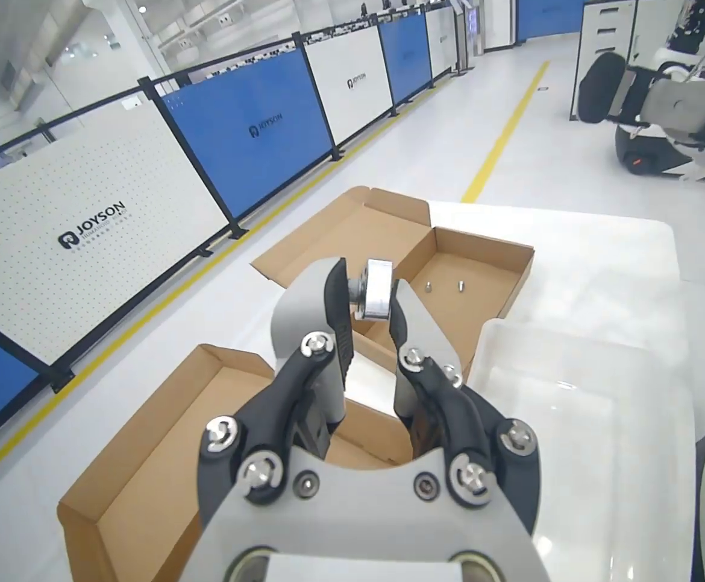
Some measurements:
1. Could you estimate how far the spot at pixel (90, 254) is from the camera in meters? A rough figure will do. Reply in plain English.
In this image, the depth of the spot at pixel (90, 254) is roughly 1.3 m.
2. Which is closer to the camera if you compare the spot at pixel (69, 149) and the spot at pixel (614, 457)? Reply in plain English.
Depth-wise, of the spot at pixel (69, 149) and the spot at pixel (614, 457), the nearer is the spot at pixel (614, 457).
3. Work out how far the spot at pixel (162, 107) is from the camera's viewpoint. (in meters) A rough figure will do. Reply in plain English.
The spot at pixel (162, 107) is at a depth of 1.4 m.
